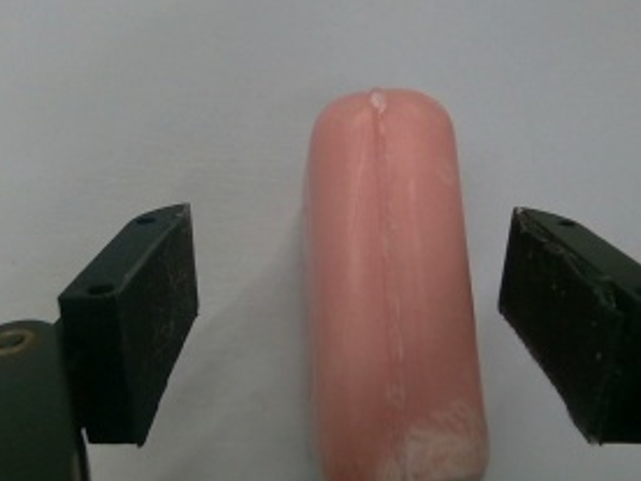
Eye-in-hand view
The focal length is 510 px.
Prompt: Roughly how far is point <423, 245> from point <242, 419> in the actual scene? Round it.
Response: The distance is about 3 inches.

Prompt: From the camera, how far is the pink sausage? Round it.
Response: The camera is 3 inches from the pink sausage.

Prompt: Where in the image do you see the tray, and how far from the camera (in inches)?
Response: The camera can't see the tray from here.

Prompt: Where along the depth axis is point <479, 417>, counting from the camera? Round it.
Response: I'd estimate 3 inches.

